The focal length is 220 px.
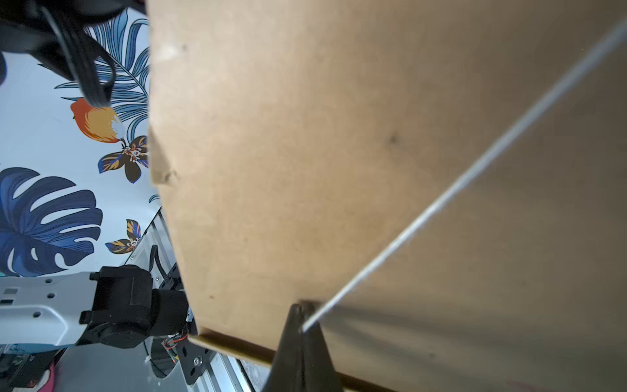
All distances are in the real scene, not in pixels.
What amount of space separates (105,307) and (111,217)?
1.133 feet

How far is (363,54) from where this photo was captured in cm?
4.4

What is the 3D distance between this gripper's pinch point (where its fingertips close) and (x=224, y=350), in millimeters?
57

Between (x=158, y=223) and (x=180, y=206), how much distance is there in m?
0.589

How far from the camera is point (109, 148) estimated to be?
1.556ft

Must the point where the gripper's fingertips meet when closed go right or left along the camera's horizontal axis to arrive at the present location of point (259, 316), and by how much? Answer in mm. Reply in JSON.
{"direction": "left", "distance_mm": 21}

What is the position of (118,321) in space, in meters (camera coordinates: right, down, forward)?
(-0.229, 0.150, 0.271)

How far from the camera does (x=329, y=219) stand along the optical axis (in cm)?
6.6

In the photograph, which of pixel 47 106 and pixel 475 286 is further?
pixel 47 106

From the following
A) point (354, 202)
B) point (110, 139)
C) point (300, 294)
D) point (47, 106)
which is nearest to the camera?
point (354, 202)

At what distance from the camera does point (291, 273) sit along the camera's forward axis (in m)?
0.082

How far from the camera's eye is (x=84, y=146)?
1.466ft

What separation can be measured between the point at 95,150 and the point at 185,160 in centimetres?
56.8

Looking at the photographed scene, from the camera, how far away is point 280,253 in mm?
79

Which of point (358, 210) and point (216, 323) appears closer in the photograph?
point (358, 210)

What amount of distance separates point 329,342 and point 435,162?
0.082 metres

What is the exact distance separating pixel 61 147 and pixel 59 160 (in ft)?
0.081

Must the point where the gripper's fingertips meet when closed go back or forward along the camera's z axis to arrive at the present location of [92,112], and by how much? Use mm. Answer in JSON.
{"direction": "forward", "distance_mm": 339}

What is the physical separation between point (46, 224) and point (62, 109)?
0.739ft

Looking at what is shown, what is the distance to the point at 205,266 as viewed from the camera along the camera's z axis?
0.094 meters

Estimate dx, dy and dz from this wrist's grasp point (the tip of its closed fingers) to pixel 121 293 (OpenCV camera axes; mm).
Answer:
(-241, 75, 193)

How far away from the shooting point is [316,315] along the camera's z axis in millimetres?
81

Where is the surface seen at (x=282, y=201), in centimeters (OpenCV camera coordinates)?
(-0.6, 0.3, 6.7)

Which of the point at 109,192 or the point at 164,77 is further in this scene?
the point at 109,192

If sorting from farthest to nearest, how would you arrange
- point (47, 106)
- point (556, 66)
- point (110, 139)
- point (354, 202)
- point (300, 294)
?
1. point (110, 139)
2. point (47, 106)
3. point (300, 294)
4. point (354, 202)
5. point (556, 66)

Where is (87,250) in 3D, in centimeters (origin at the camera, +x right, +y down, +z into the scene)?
(-50.5, 12.7, 51.0)

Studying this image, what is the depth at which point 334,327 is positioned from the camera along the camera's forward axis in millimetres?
89
